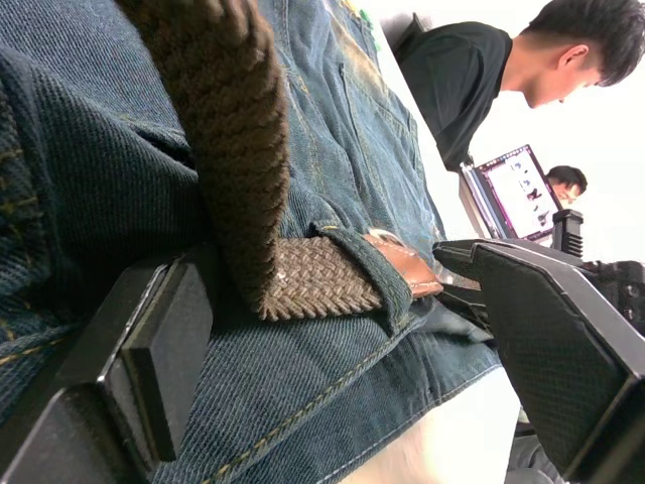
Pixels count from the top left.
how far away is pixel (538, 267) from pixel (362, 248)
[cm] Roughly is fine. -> 7
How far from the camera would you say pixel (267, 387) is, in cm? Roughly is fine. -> 10
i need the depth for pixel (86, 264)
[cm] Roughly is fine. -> 8
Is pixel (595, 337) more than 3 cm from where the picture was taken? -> Yes.
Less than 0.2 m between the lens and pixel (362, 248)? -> Yes.
